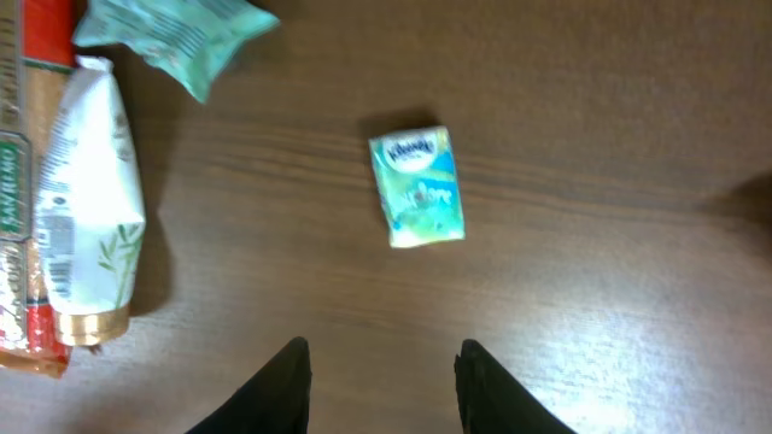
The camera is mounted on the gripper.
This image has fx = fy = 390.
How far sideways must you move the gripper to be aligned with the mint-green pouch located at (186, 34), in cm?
13.0 centimetres to the left
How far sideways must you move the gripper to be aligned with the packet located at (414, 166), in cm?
2.0 centimetres to the right
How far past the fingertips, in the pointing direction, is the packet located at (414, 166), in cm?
Approx. 17.5 centimetres
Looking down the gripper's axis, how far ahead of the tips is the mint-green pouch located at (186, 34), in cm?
Approx. 20.8 centimetres
